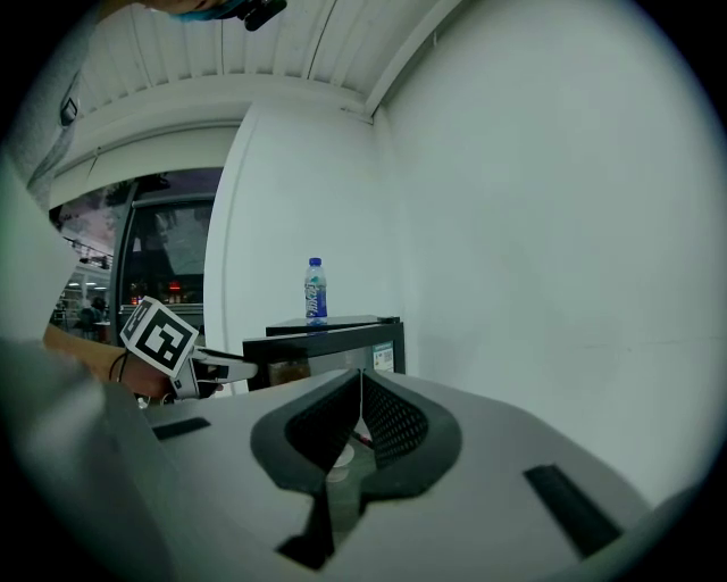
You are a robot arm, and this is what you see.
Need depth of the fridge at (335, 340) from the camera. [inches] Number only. 13.6
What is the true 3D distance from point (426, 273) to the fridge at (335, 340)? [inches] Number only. 26.1
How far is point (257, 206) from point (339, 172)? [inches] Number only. 22.2
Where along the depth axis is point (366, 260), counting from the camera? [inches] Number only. 39.2
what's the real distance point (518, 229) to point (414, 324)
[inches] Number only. 26.0
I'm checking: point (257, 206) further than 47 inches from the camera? no
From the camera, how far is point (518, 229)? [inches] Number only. 17.5
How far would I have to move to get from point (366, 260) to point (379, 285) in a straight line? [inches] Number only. 6.6
